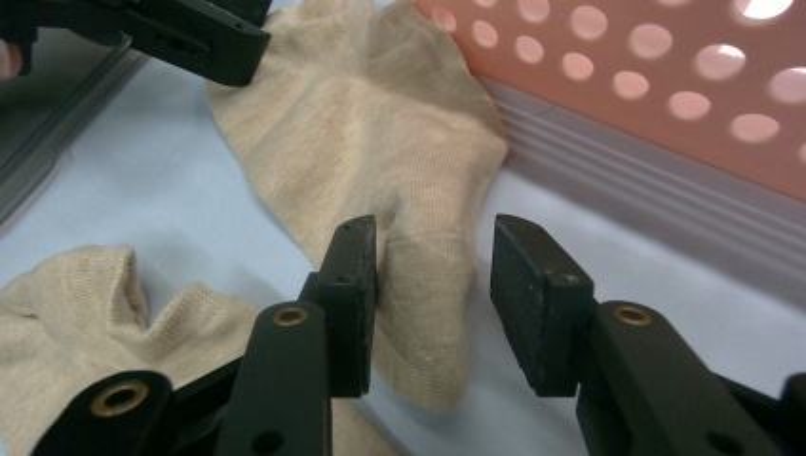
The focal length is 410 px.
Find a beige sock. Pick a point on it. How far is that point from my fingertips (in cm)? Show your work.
Where the fingertips would meet: pixel (434, 259), depth ~ 11.2 cm
Beige sock: pixel (362, 128), depth ~ 13.7 cm
Ahead = object depth - fingertip depth = 13.7 - 11.2 = 2.5 cm
Right of the fingertips ~ -2.2 cm
Down from the fingertips ~ -4.2 cm
Distance = sqrt(ahead**2 + right**2 + down**2) = sqrt(2.5**2 + (-2.2)**2 + (-4.2)**2) = 5.4 cm
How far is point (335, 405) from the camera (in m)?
0.110
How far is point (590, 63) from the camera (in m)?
0.113
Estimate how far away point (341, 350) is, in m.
0.075
